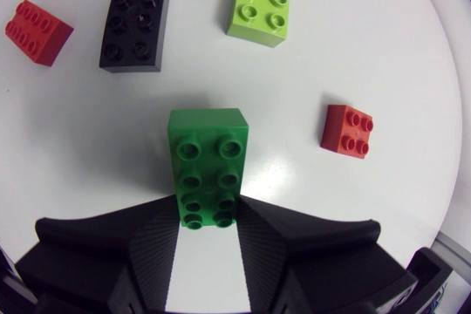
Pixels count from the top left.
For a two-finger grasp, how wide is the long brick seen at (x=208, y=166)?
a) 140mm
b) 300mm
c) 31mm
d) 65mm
c)
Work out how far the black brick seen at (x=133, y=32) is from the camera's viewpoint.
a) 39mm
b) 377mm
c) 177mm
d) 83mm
d)
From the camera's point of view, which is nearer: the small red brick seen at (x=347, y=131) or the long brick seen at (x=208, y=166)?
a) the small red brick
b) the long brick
b)
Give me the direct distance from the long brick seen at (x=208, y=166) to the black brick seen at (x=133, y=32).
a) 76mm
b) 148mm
a)
